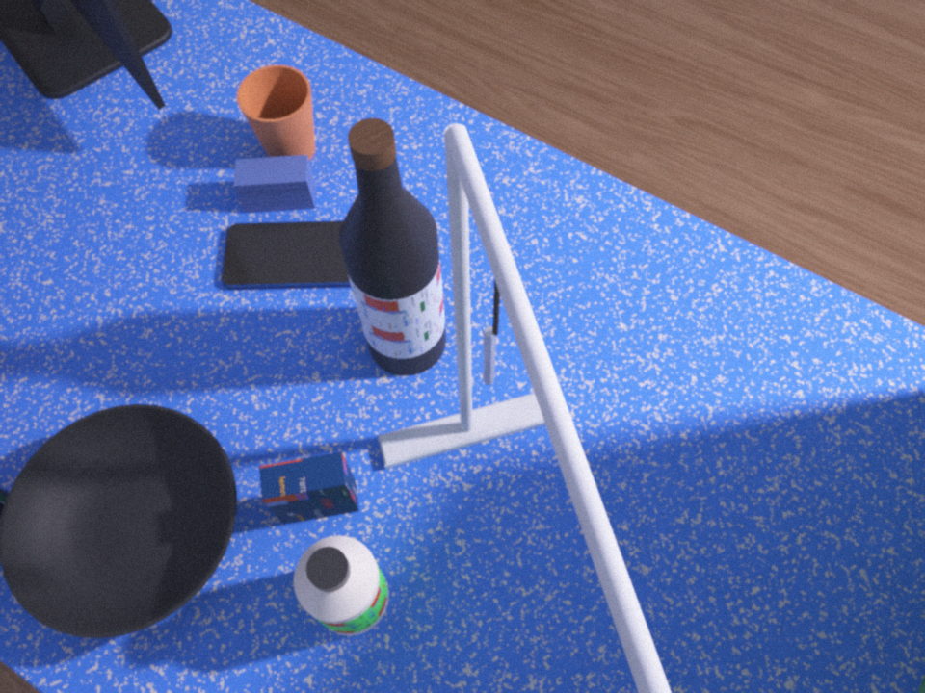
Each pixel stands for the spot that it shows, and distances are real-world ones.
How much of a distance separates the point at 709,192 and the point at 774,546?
127.8 cm

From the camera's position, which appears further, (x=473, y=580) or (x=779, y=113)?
(x=779, y=113)

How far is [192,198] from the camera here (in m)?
0.887

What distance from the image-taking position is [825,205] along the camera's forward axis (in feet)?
6.014

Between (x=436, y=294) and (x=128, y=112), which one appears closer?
(x=436, y=294)

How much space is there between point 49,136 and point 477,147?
0.475 meters

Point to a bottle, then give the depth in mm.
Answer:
[392,258], 615 mm

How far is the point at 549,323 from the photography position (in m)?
0.815

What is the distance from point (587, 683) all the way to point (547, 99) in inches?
61.50

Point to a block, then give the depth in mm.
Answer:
(275, 184), 837 mm

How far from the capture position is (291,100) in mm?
883

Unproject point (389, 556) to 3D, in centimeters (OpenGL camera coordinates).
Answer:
(-6.3, -18.2, -72.1)

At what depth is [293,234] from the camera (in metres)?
0.856

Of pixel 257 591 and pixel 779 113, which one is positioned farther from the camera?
pixel 779 113

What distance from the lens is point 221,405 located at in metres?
0.784

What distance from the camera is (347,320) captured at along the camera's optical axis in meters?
0.821

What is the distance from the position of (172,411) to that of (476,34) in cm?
160.6

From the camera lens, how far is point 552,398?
33.0 cm

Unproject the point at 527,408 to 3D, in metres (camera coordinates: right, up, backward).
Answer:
(0.060, -0.057, -0.765)
